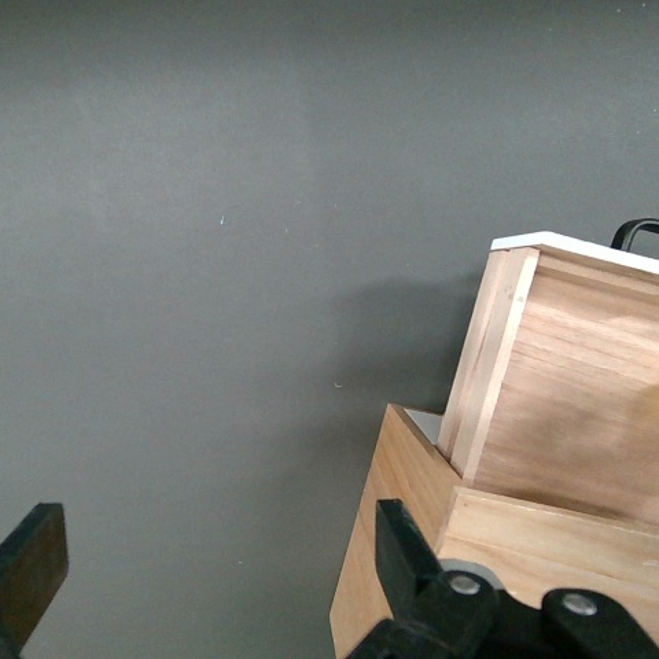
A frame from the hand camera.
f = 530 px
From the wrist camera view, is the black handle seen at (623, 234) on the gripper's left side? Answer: no
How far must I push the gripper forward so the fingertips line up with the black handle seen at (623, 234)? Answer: 24.3 cm
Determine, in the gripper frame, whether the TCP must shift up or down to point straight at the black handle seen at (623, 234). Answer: up
